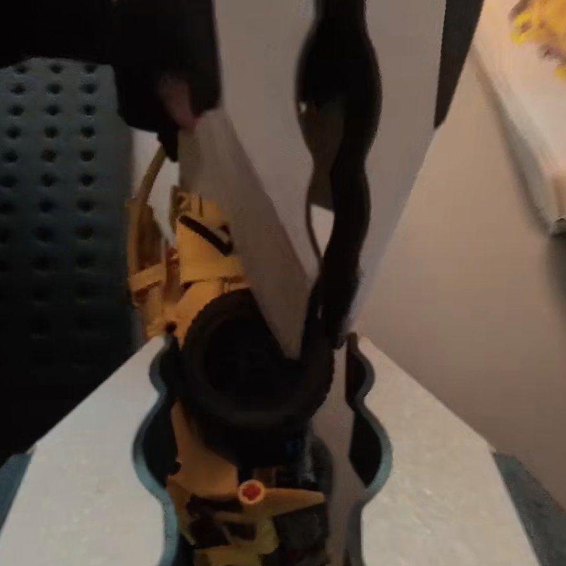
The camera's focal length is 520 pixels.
Prompt: Determine whether the surface at (487,21) is located at a distance greater than 30 centimetres from the camera. Return a boolean.
Response: True

Prompt: Need the closer of the model at (239,520) and the perforated dark seat at (44,210) to the camera.
Response: model

Prompt: does the surface at (514,93) sit closer to the lens than the black wheel at (239,379) does
Return a boolean.
Response: False

